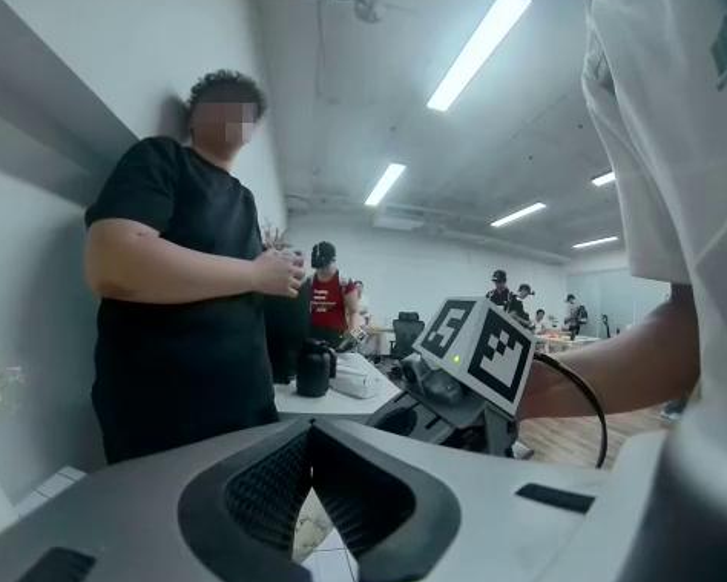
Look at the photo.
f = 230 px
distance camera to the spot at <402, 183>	397 cm
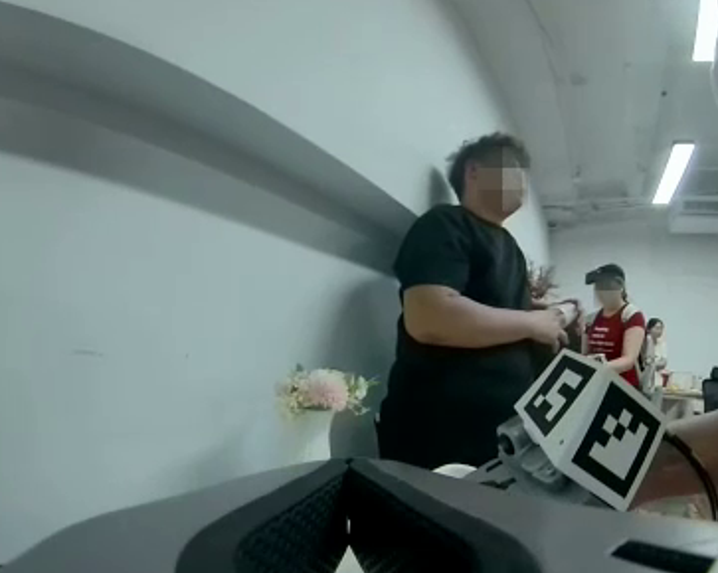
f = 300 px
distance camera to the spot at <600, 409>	13 cm
